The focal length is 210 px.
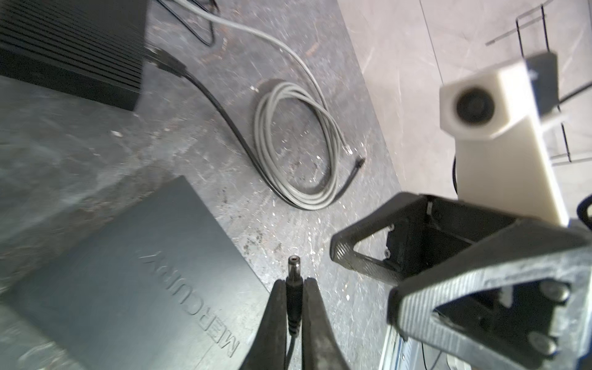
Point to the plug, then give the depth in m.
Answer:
(293, 267), 0.089 m

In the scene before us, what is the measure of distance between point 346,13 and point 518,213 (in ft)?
2.333

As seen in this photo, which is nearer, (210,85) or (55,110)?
(55,110)

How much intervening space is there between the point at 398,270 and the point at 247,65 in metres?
0.278

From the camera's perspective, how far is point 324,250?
326mm

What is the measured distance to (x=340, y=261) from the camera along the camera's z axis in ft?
0.443

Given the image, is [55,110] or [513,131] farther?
[55,110]

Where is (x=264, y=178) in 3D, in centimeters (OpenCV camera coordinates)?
(-3.8, 0.4, 26.2)

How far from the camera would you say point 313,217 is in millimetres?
322

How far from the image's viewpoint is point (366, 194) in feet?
1.572

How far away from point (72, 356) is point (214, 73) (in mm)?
240

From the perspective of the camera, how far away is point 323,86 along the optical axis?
43.1 centimetres

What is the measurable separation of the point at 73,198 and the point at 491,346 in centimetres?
24.3

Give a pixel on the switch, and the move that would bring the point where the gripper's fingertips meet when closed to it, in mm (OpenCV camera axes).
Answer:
(128, 272), offset (-107, 8, 39)

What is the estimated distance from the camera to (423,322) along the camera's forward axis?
3.12 inches

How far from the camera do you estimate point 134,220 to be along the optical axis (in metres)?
0.140

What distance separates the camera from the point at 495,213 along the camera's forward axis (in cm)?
11.3

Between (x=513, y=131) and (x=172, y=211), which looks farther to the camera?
(x=172, y=211)

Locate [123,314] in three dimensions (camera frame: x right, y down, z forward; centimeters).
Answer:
(-10.6, 8.1, 12.8)
